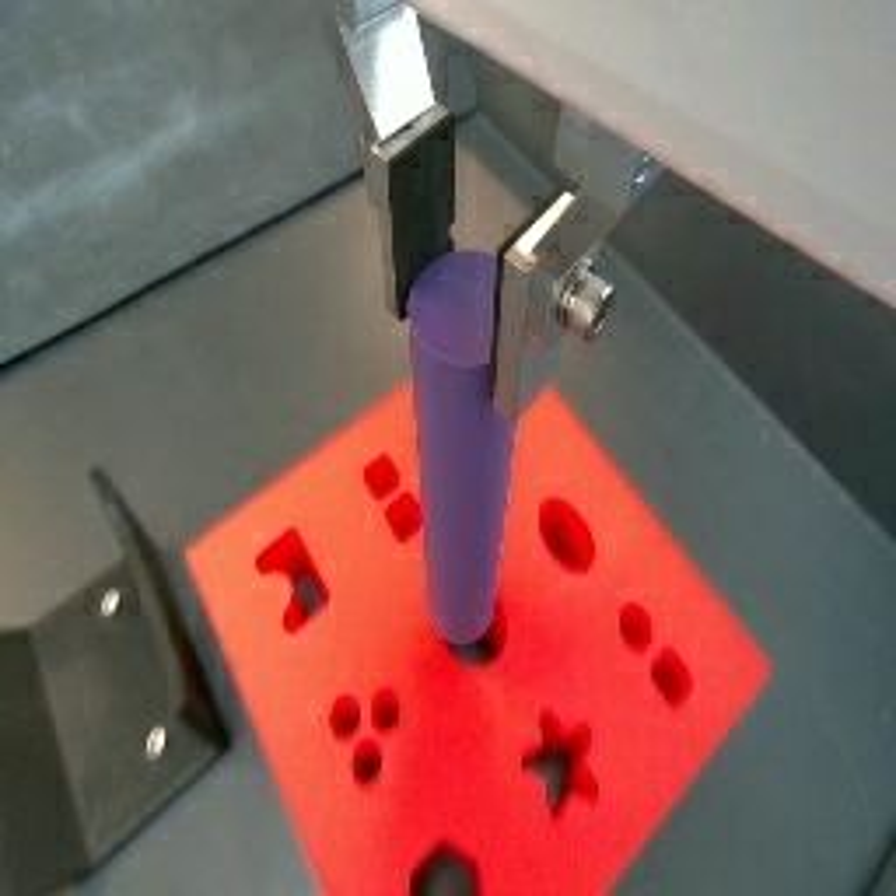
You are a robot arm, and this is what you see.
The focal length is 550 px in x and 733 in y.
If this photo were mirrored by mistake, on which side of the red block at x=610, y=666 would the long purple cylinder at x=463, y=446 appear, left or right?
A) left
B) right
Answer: B
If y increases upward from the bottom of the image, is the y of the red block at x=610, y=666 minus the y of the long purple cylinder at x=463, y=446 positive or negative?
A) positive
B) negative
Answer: B
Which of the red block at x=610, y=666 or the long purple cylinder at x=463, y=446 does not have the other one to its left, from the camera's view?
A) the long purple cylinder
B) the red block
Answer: A
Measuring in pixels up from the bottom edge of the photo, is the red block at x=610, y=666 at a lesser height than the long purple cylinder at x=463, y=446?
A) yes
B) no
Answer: A
